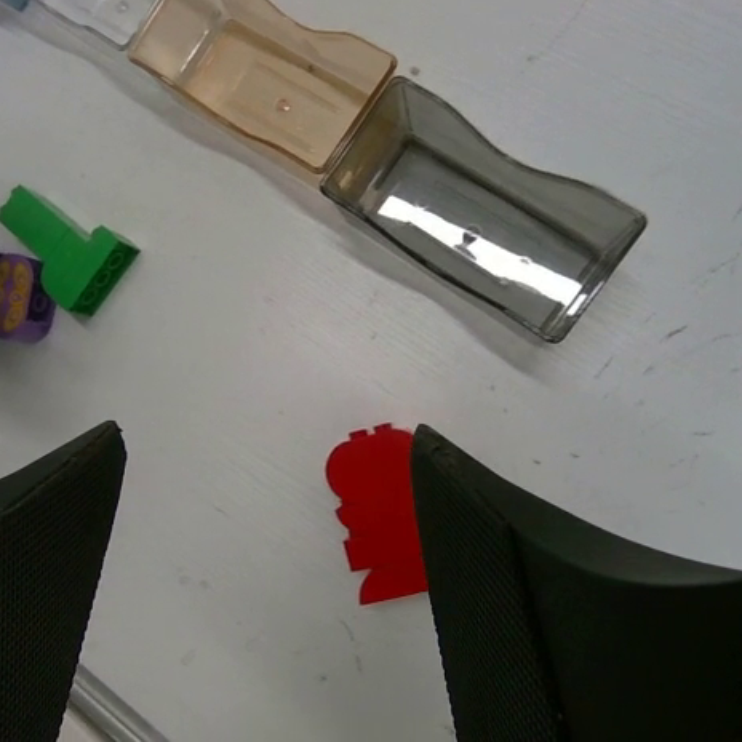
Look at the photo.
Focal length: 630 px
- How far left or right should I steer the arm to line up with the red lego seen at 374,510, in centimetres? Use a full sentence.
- To be in line with the red lego seen at 374,510, the fingertips should slide 5.5 cm right.
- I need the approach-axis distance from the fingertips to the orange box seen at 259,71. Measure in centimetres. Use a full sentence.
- The along-axis distance from the fingertips to the orange box seen at 259,71 works out to 36.5 cm.
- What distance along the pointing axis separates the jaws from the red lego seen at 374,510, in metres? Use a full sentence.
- Projected onto the approach axis, the distance from the fingertips to the red lego seen at 374,510 comes to 0.089 m.
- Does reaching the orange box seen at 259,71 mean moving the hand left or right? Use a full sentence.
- The lateral correction needed for the orange box seen at 259,71 is to the left.
